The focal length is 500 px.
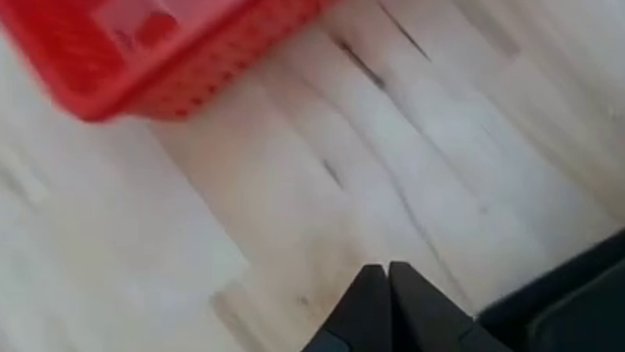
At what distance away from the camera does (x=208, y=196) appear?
194 millimetres

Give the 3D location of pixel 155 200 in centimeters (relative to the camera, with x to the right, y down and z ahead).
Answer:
(-6.0, 1.0, 19.5)

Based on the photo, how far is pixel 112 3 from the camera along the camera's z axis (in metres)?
0.207

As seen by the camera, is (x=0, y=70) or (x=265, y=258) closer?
(x=265, y=258)

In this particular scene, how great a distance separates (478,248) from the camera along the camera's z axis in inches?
7.12

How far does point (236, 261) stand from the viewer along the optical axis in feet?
0.617

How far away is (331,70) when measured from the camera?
0.199 meters

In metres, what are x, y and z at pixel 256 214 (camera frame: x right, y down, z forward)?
(-0.021, 0.015, 0.191)

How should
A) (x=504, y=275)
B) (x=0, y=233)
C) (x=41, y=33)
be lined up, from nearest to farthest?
(x=41, y=33) < (x=504, y=275) < (x=0, y=233)

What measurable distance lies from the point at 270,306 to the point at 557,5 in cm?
15.9

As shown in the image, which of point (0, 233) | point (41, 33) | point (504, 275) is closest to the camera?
point (41, 33)

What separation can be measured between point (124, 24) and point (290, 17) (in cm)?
7.1

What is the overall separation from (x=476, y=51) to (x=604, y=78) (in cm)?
4.9

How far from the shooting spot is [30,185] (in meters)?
0.201

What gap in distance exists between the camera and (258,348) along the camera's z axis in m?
0.181

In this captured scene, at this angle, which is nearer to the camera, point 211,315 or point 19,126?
point 211,315

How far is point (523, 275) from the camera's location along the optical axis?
177mm

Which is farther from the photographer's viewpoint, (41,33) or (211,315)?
(211,315)

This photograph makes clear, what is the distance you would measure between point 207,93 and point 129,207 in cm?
5.3

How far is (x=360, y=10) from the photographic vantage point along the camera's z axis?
203 mm

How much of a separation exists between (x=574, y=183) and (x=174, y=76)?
0.144 m

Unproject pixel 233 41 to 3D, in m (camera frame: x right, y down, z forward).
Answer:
(-0.024, -0.042, 0.160)

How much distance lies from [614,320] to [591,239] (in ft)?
0.095
